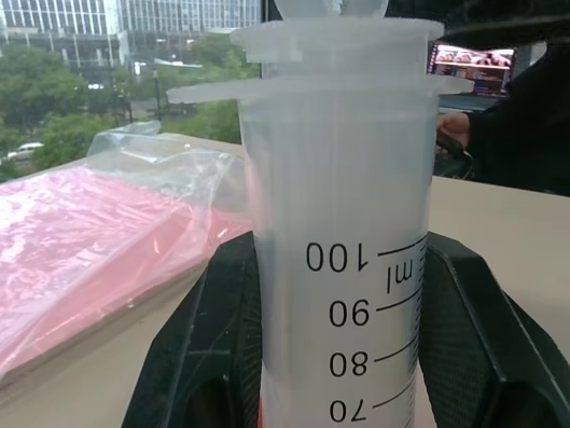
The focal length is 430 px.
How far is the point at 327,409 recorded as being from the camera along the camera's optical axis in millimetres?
83

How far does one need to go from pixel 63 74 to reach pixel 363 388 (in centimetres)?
106.3

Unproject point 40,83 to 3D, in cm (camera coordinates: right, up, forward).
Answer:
(-53.0, 28.3, 92.1)

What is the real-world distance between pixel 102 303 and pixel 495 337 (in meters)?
0.258

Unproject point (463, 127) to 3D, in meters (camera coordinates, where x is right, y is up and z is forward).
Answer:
(0.372, 0.180, 0.872)

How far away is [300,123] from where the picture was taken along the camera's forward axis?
7.0 centimetres

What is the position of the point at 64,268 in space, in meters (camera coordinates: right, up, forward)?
(-0.149, -0.037, 0.285)

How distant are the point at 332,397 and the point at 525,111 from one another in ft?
3.001

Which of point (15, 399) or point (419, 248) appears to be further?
point (15, 399)

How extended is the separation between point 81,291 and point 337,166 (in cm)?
24.9

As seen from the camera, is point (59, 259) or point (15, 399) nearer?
point (15, 399)

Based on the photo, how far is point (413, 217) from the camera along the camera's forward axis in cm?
7.6

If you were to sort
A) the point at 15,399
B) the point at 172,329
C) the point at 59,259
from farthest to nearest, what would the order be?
1. the point at 59,259
2. the point at 15,399
3. the point at 172,329

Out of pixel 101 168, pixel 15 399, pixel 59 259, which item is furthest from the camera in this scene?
pixel 101 168

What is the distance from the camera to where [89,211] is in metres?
0.359

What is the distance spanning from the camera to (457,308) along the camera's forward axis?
0.069 meters

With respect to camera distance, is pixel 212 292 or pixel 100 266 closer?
pixel 212 292

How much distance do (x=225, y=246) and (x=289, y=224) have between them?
0.018 metres

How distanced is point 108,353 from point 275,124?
8.92 inches

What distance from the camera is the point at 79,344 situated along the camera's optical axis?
9.99 inches

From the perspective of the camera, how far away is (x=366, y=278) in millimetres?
74

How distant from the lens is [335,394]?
8.1 cm

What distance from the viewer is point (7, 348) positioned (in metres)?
0.222
